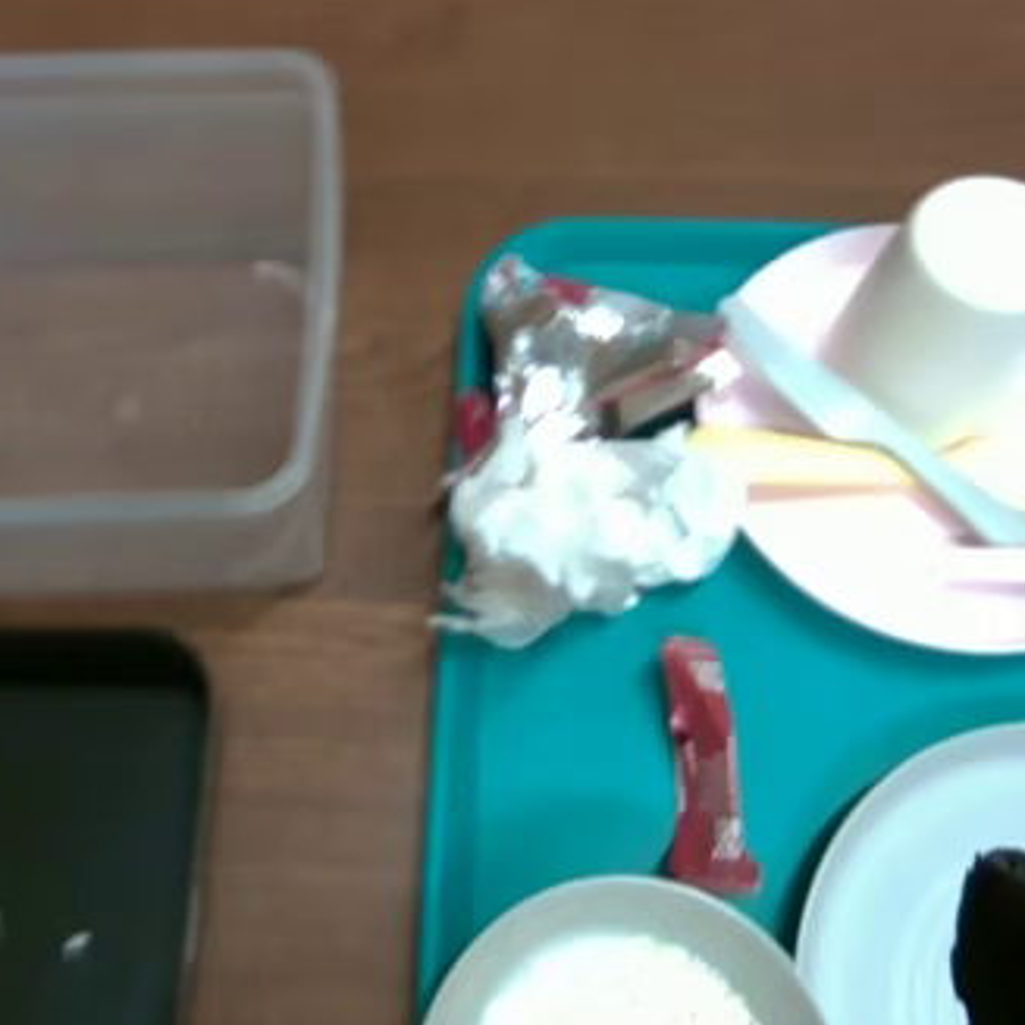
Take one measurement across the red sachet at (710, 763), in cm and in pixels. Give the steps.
True span: about 8.1 cm
Edge pixels: (707, 643), (715, 890)
Span in pixels = sqrt((715 - 707)^2 + (890 - 643)^2) = 247 px
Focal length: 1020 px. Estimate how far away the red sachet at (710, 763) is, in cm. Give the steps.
Distance = focal length * true span / span in pixels = 1020 * 8.1 / 247 = 33.4 cm
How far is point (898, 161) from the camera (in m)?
0.472
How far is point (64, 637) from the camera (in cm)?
35.5
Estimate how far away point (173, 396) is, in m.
0.428
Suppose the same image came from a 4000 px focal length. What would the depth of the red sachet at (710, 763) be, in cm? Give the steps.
Distance = focal length * true span / span in pixels = 4000 * 8.1 / 247 = 131.2 cm
